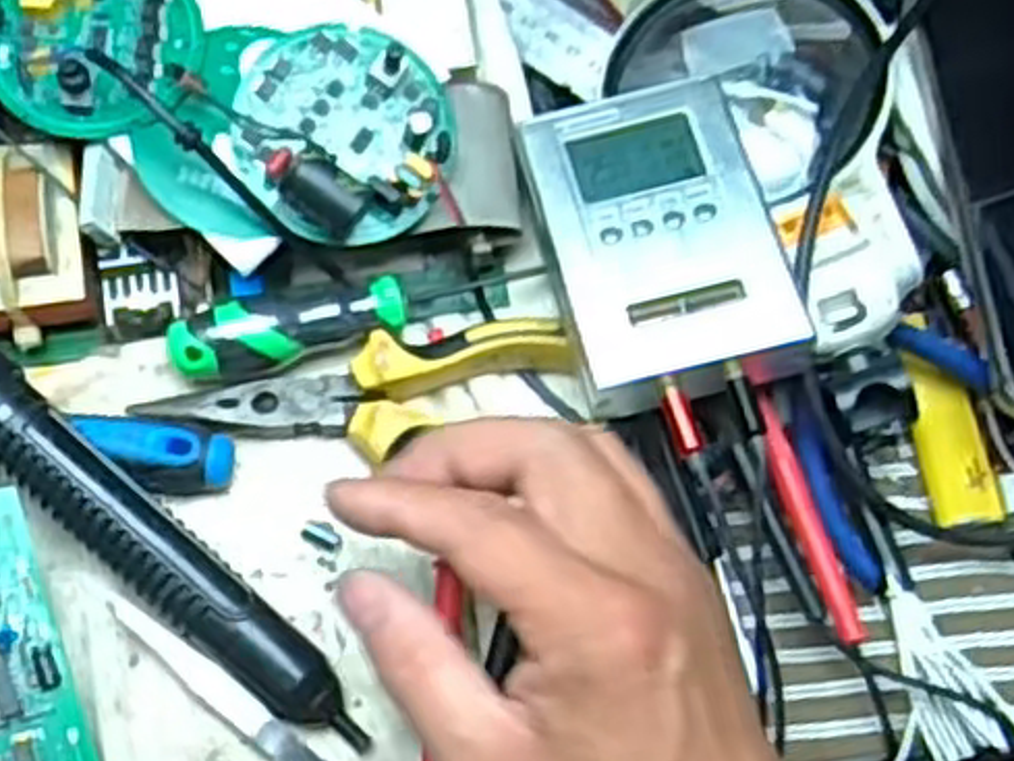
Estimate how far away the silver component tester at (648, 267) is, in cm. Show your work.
Endpoints: (613, 97), (702, 393)
Physical size ≈ 9.8 cm
Size in pixels = sqrt((702 - 613)^2 + (393 - 97)^2) = 309 px
Focal length ≈ 1310 px
Depth = focal length * physical size / size in pixels = 1310 * 9.8 / 309 = 41.5 cm
